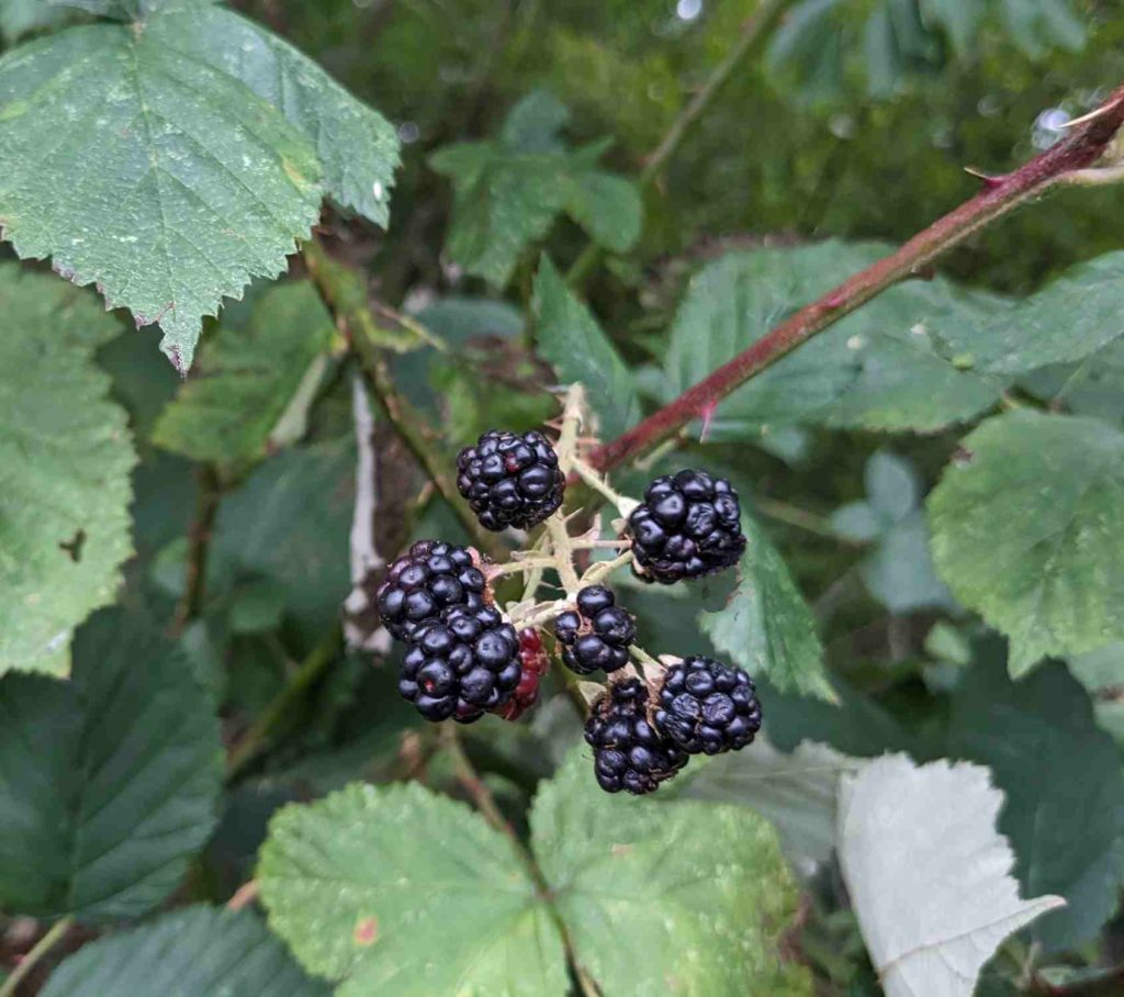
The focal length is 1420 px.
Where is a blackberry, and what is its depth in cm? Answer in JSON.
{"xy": [461, 664], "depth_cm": 21.0}
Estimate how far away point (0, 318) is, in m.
0.289
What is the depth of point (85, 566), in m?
0.272
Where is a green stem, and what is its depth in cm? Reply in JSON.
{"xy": [283, 703], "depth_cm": 35.6}
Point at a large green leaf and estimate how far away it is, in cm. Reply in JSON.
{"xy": [838, 359], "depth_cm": 27.7}
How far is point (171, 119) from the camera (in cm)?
23.2
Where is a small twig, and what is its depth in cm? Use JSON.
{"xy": [198, 547], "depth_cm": 35.4}
